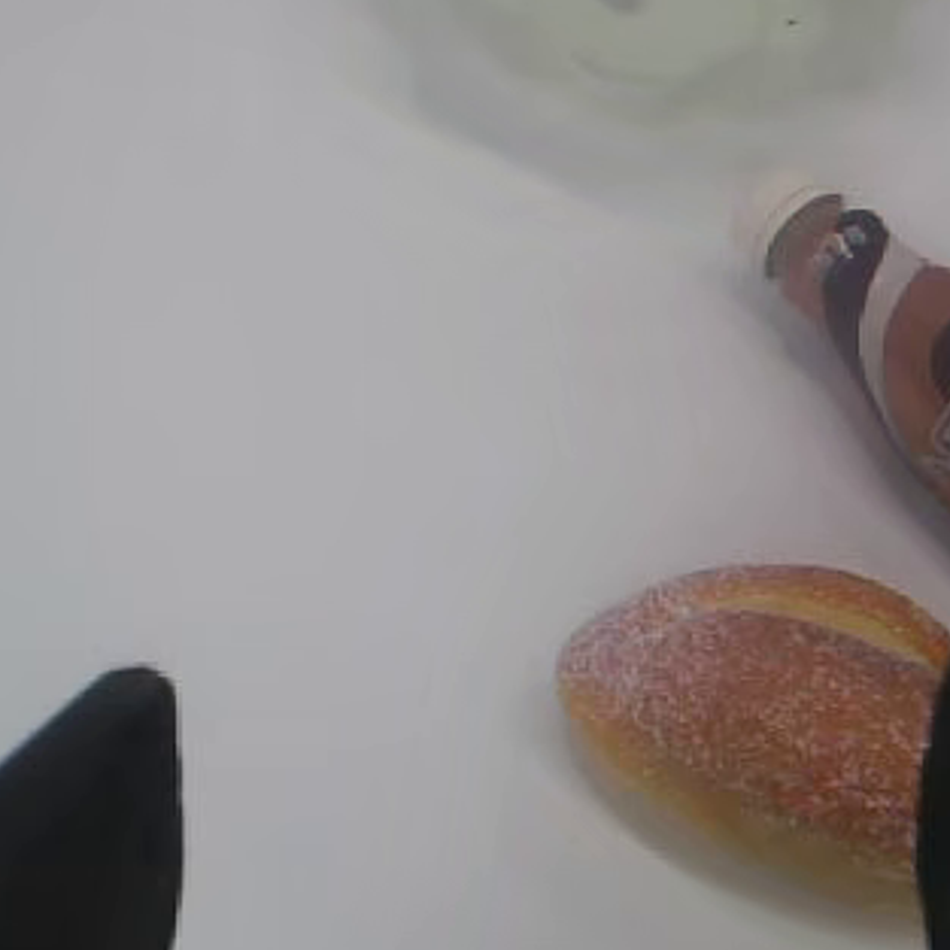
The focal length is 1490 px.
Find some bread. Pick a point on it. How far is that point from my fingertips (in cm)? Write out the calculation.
Where the fingertips would meet: at (550, 771), depth ~ 12.0 cm
Bread: at (766, 711), depth ~ 31.5 cm
Forward = object depth - fingertip depth = 31.5 - 12.0 = 19.5 cm
Right of the fingertips ~ 4.9 cm
Down from the fingertips ~ 3.9 cm
Distance = sqrt(forward**2 + right**2 + down**2) = sqrt(19.5**2 + 4.9**2 + 3.9**2) = 20.5 cm
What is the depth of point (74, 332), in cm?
44.1
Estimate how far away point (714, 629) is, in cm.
33.0
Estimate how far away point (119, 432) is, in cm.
42.0
